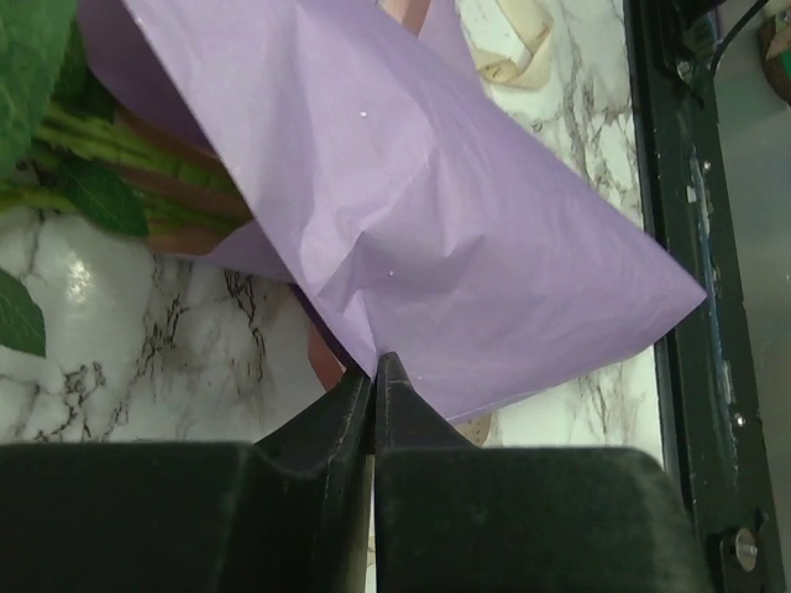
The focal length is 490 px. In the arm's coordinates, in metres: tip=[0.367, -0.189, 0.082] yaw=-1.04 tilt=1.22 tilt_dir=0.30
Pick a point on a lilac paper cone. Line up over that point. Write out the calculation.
Lilac paper cone: pixel (443, 243)
Spot straight below the gripper: (300, 383)
Offset right in the image ~ 0.003 m
Offset up in the image ~ 0.028 m
Image right, in the arm's axes = (cos(yaw), sin(yaw)) = (cos(-1.04), sin(-1.04)) = (0.506, -0.862)
Image up, in the arm's axes = (-sin(yaw), cos(yaw)) = (0.862, 0.506)
Move = offset right * image right + offset up * image up = 0.003 * (0.506, -0.862) + 0.028 * (0.862, 0.506) = (0.026, 0.012) m
Goal = tip + move = (0.367, -0.189) + (0.026, 0.012) = (0.393, -0.177) m
Distance to move = sqrt(0.026**2 + 0.012**2) = 0.029 m
Lined up before moving (within 0.02 m)? 0.029 >= 0.02, so no
